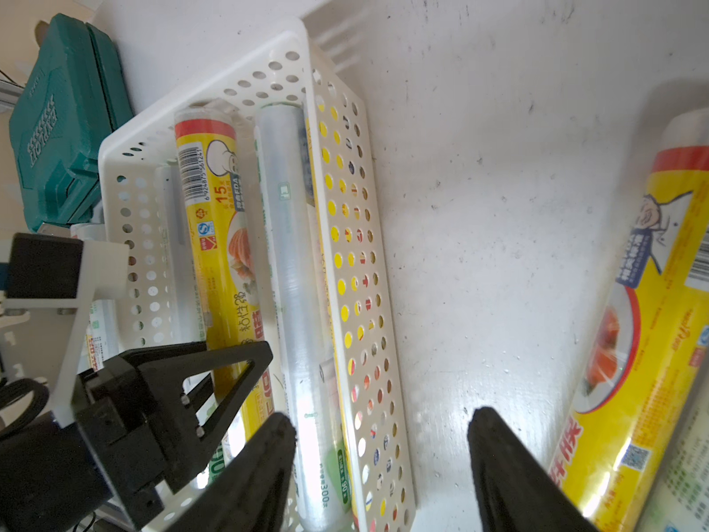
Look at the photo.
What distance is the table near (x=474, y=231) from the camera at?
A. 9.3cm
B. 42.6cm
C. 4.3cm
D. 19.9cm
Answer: D
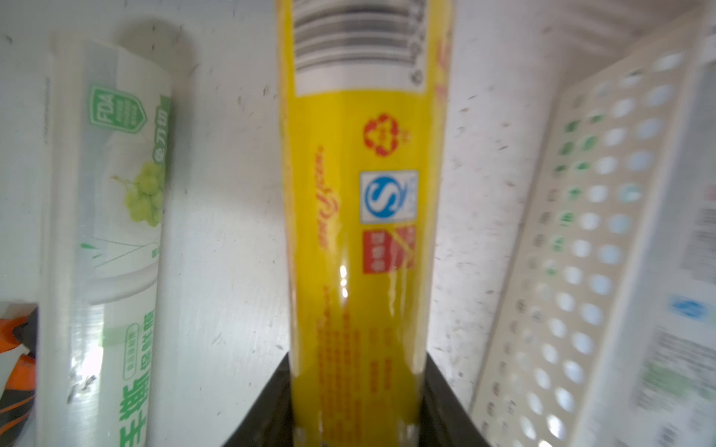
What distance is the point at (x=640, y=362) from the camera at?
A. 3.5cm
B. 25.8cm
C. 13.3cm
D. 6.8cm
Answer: C
